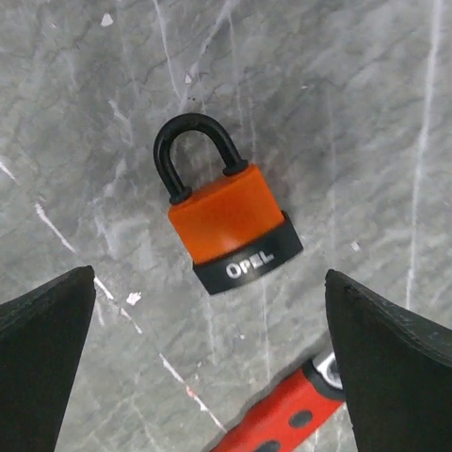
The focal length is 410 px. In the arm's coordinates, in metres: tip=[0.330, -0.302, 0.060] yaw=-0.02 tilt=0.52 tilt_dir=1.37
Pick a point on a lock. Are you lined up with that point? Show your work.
Lock: pixel (231, 223)
Going straight down, the gripper lands at: (206, 252)
Error right in the image: about 0.010 m
Error up in the image: about 0.013 m
Image right, in the arm's axes = (cos(yaw), sin(yaw)) = (cos(-0.02), sin(-0.02)) = (1.000, -0.020)
Image up, in the arm's axes = (-sin(yaw), cos(yaw)) = (0.020, 1.000)
Move = error right * image right + error up * image up = 0.010 * (1.000, -0.020) + 0.013 * (0.020, 1.000) = (0.010, 0.013) m
New position = tip + move = (0.330, -0.302) + (0.010, 0.013) = (0.340, -0.289) m
Length of the move = sqrt(0.010^2 + 0.013^2) = 0.016 m
Lined up (within 0.02 m)? 0.016 < 0.02, so yes
